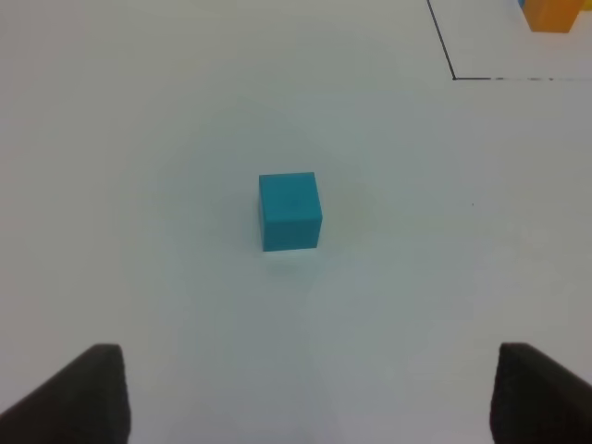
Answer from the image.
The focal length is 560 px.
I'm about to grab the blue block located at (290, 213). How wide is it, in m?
0.04 m or so.
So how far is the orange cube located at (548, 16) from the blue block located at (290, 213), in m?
Approximately 0.36 m.
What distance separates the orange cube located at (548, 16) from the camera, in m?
Somewhere near 0.55 m.
